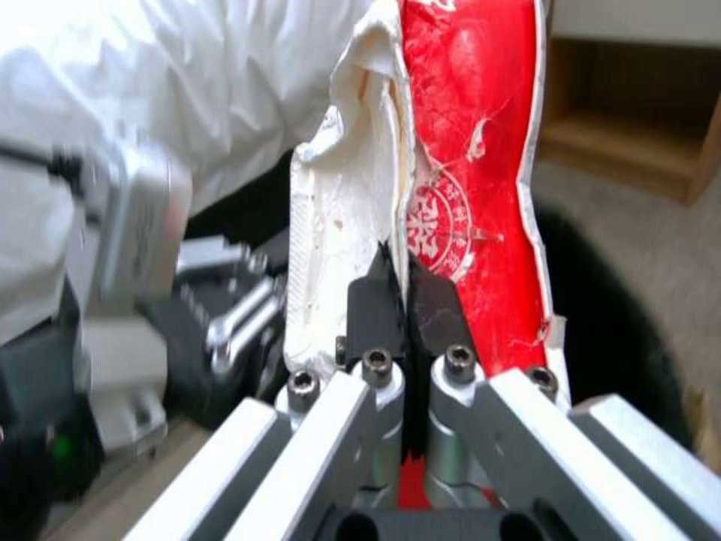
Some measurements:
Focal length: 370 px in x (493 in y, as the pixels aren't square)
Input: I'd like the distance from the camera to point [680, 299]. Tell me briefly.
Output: Point [680, 299] sits about 712 mm away.
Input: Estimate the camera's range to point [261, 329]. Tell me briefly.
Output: I'd estimate 197 mm.
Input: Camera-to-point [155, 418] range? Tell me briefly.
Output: Somewhere near 170 mm.
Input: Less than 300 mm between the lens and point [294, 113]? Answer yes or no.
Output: No.
